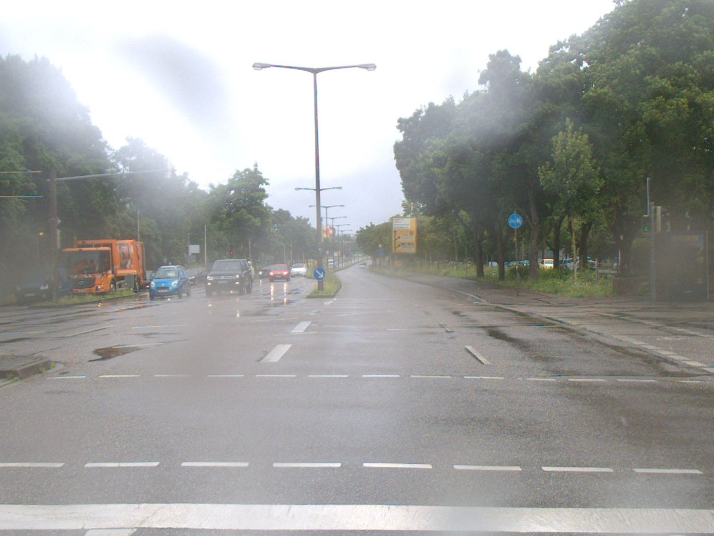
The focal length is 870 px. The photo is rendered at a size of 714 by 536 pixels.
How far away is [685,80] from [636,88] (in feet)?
7.51

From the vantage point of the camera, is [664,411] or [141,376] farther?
[141,376]

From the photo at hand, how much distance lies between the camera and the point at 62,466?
6578 mm

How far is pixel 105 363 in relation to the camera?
44.7ft

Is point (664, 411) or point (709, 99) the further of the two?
point (709, 99)

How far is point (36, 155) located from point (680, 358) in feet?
249

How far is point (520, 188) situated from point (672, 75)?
10493mm

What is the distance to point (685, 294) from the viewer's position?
30841mm

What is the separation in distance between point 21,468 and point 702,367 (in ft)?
32.0

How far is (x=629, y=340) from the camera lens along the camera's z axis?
16.6 meters

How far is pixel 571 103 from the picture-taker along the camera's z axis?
46.8m

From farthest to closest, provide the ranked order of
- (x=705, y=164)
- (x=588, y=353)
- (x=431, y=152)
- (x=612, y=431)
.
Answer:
1. (x=431, y=152)
2. (x=705, y=164)
3. (x=588, y=353)
4. (x=612, y=431)

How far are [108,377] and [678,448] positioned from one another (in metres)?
7.29

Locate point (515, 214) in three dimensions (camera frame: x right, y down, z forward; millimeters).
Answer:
(8641, -2779, 47088)

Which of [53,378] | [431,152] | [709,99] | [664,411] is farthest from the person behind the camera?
[431,152]

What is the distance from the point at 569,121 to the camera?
4395 centimetres

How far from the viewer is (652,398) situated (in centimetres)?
1013

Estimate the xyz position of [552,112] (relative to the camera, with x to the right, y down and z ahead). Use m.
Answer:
(9.72, -7.35, 42.87)

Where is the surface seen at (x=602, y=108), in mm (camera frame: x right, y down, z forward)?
(11987, -7447, 42093)

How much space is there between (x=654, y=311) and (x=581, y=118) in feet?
69.3

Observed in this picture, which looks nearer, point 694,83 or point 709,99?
point 709,99

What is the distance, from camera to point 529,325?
19.9 metres

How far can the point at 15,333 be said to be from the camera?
2048 cm
